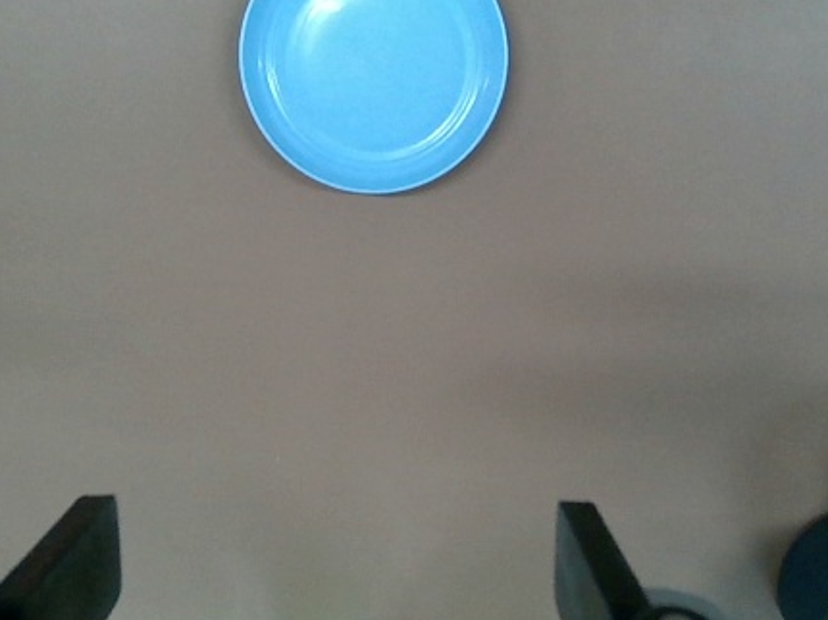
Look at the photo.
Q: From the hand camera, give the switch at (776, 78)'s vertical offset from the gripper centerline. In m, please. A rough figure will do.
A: not in frame
Q: What's the forward offset of the blue plate from the fingertips along the tool axis (m)? A rough figure will do.
A: 0.42 m
